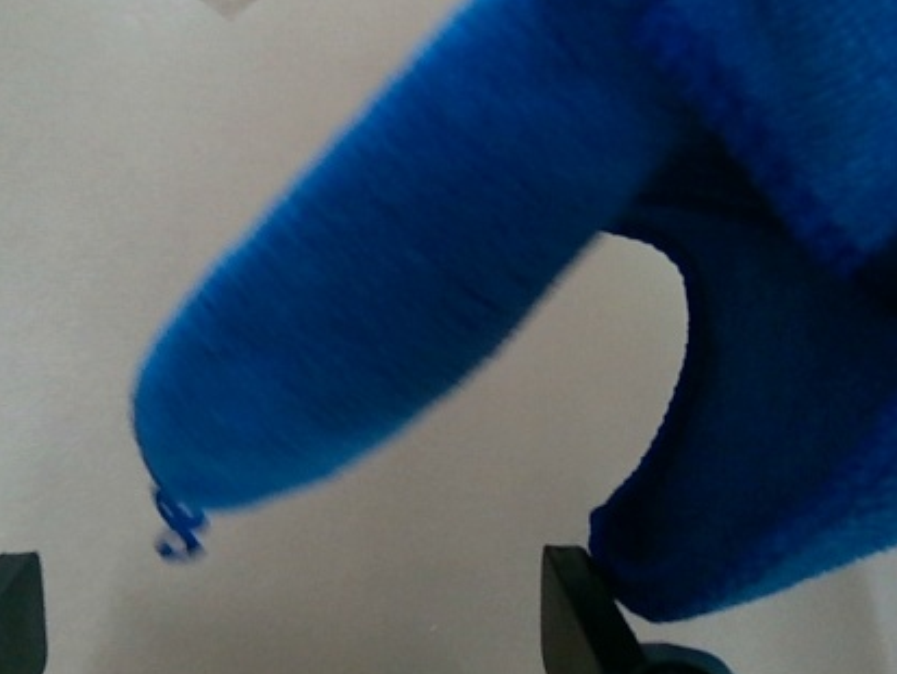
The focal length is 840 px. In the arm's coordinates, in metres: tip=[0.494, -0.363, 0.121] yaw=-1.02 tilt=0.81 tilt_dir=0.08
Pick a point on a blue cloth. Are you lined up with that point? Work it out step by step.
Blue cloth: at (756, 64)
Going straight down, the gripper lands at: (141, 670)
Error right in the image ≈ 0.005 m
Error up in the image ≈ 0.025 m
Image right, in the arm's axes = (cos(yaw), sin(yaw)) = (cos(-1.02), sin(-1.02)) = (0.523, -0.852)
Image up, in the arm's axes = (-sin(yaw), cos(yaw)) = (0.852, 0.523)
Move = error right * image right + error up * image up = 0.005 * (0.523, -0.852) + 0.025 * (0.852, 0.523) = (0.024, 0.009) m
New position = tip + move = (0.494, -0.363) + (0.024, 0.009) = (0.518, -0.354) m
Length of the move = sqrt(0.024^2 + 0.009^2) = 0.026 m
Lined up (within 0.02 m)? 0.026 >= 0.02, so no
